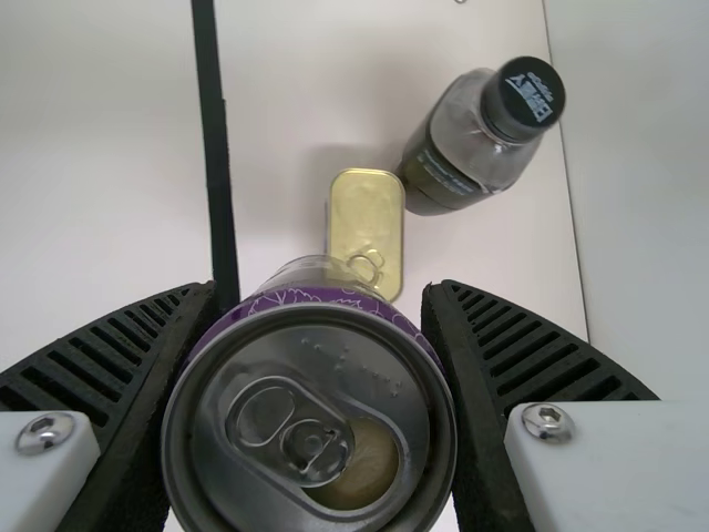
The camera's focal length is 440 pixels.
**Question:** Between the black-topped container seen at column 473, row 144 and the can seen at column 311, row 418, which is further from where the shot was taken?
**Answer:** The black-topped container

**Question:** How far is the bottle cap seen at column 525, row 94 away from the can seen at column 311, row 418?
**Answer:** 198mm

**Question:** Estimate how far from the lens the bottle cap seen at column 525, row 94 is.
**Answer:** 214mm

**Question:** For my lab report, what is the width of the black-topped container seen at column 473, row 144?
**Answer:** 63mm

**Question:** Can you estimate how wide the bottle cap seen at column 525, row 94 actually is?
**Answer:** 41mm

